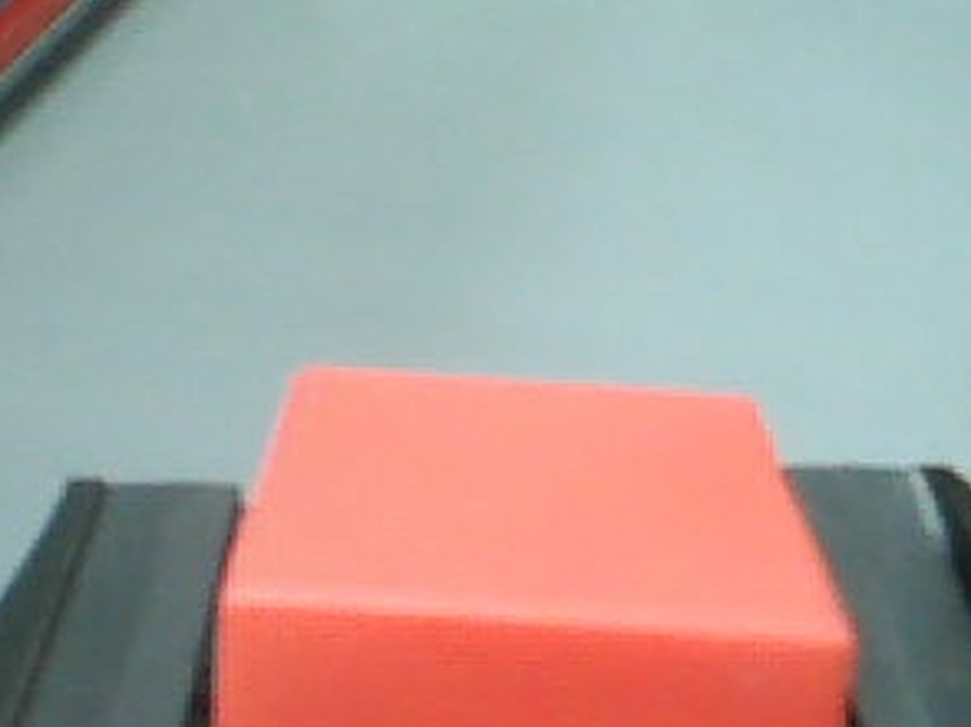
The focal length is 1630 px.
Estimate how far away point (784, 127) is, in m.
1.968
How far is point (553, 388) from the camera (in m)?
0.110
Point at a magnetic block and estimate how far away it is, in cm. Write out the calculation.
Pixel: (536, 646)
Edge pixels: (219, 677), (850, 677)
Apparent span = 850 − 219 = 631 px
Real span ≈ 3.3 cm
Depth = focal length × real span ÷ apparent span = 1630 × 3.3 ÷ 631 = 8.5 cm
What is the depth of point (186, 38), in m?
2.191
